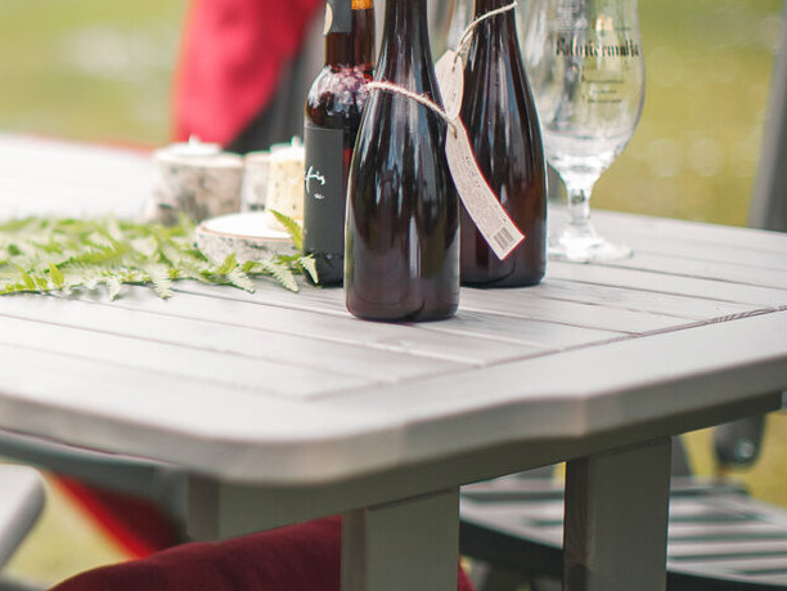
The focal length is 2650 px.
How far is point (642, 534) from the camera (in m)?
1.695
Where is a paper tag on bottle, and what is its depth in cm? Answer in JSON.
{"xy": [468, 178], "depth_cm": 164.4}
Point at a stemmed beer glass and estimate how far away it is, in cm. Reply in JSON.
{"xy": [583, 86], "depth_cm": 179.5}
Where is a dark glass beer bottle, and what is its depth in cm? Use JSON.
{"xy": [401, 166], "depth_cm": 159.0}
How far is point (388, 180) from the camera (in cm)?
159.1
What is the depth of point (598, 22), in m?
1.785
